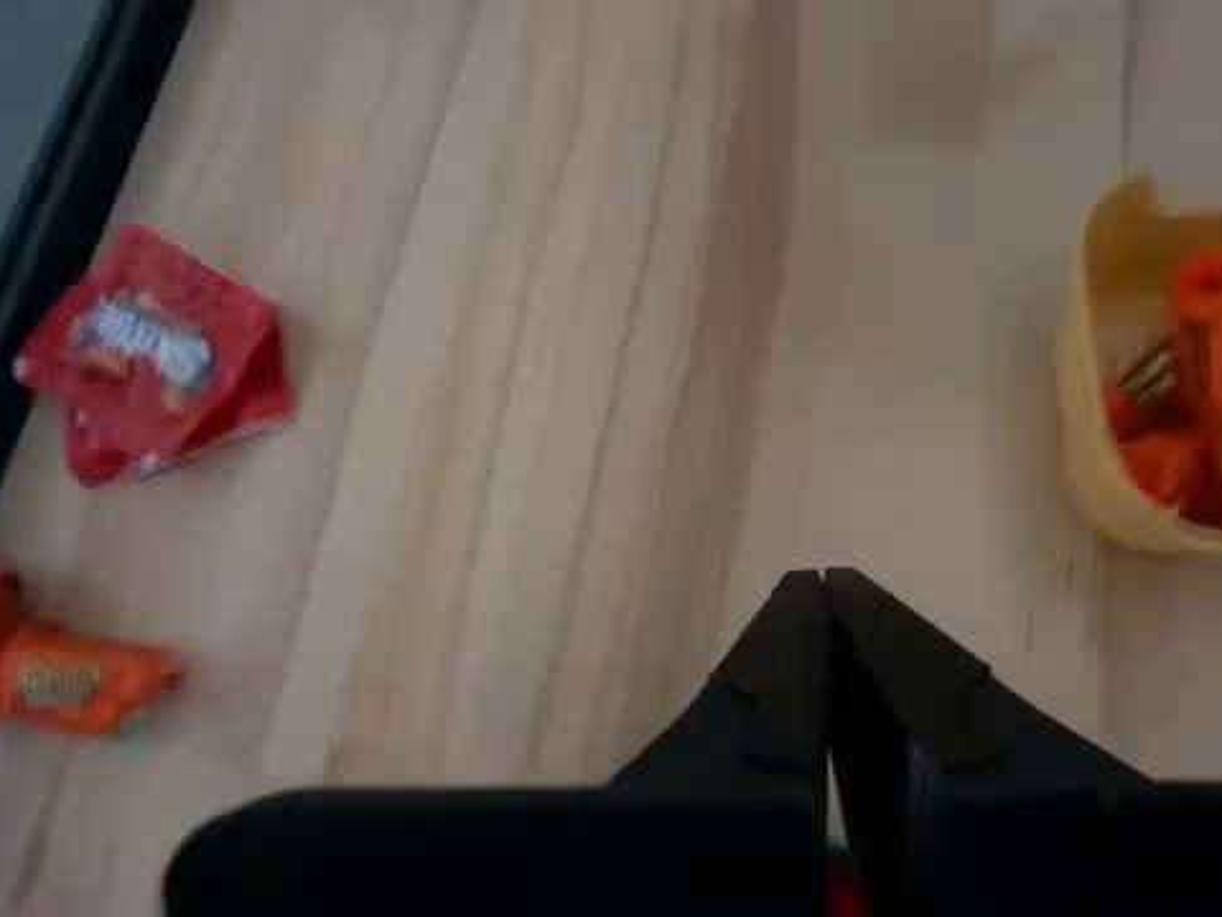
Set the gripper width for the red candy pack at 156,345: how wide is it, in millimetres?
It measures about 90 mm.
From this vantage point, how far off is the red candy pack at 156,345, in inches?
Roughly 11.4 in from the viewpoint.
